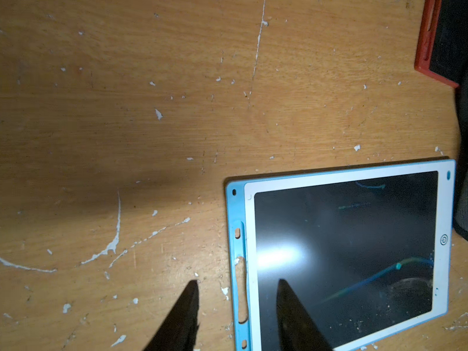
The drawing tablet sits 0.159 m from the gripper's fingertips.
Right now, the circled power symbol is 0.308 m from the gripper tips.
